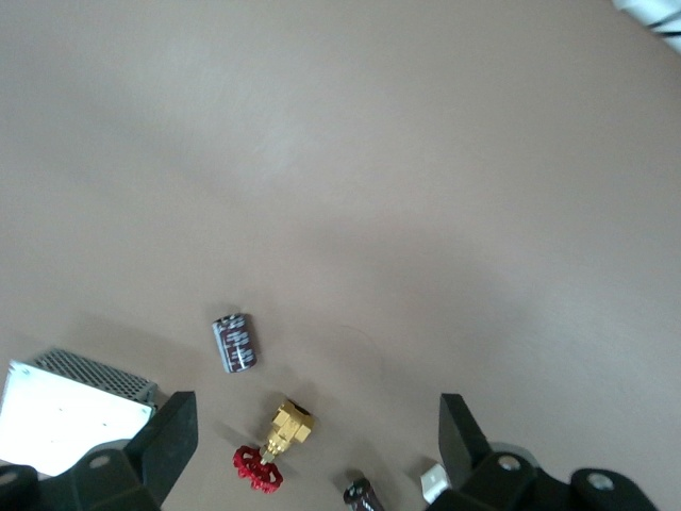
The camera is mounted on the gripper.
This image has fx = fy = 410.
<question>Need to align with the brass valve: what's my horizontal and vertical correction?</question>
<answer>Needs 5 cm left and 12 cm down to point at the brass valve.</answer>
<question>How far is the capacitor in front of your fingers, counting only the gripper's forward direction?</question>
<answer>The capacitor: 20 cm.</answer>
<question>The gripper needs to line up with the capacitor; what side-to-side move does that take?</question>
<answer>I'd say 8 cm left.</answer>
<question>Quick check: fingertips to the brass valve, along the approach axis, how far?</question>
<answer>The brass valve is 20 cm ahead.</answer>
